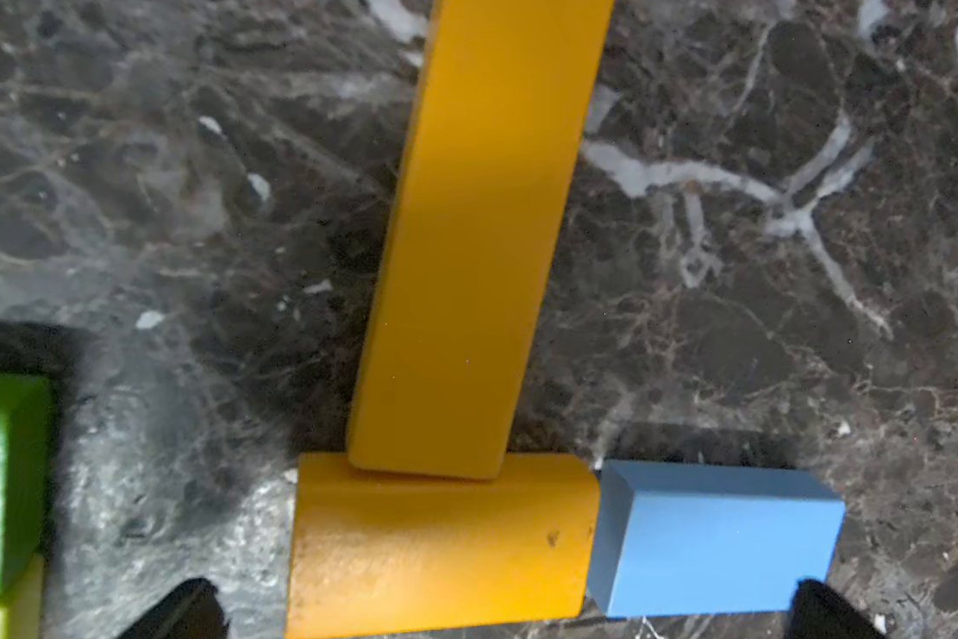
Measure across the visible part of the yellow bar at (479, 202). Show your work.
True span ~ 2.9 cm
Opposite edges: (399, 183), (560, 222)
Span in the image = sqrt((560 - 399)**2 + (222 - 183)**2) = 166 px
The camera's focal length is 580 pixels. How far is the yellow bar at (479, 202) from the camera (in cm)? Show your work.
Distance from the camera = focal length * true span / span in the image = 580 * 2.9 / 166 = 10.1 cm
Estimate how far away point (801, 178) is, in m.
0.14
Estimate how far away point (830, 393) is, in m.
0.15
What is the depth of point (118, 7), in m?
0.09
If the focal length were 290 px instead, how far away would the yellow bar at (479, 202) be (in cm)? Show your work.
Distance from the camera = focal length * true span / span in the image = 290 * 2.9 / 166 = 5.1 cm
